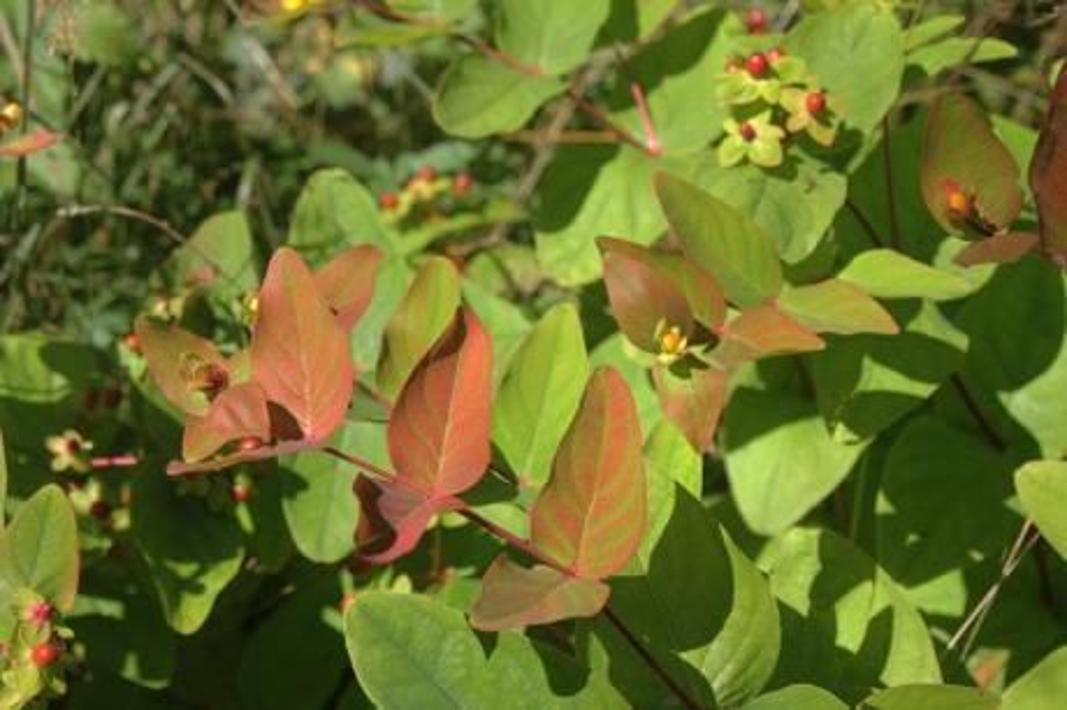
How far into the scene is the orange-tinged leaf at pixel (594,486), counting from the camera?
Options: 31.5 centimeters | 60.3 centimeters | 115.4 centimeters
60.3 centimeters
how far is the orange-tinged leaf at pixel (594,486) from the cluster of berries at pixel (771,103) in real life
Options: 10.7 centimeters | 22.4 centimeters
22.4 centimeters
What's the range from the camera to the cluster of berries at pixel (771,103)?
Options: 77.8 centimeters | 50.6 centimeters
77.8 centimeters
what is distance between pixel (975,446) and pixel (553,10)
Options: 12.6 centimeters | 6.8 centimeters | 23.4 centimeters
23.4 centimeters
